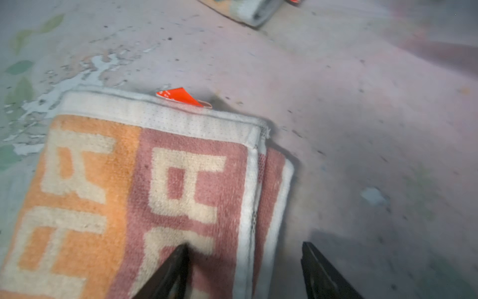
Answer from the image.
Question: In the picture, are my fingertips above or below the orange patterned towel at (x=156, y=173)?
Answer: below

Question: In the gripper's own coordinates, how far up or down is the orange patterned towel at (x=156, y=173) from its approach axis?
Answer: up 3.5 centimetres

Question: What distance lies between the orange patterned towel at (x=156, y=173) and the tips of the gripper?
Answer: 6.4 centimetres

